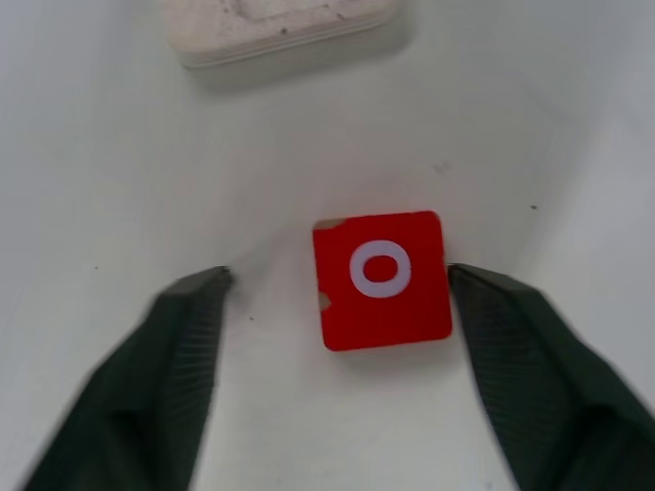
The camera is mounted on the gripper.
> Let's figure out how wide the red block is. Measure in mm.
Maybe 31 mm.
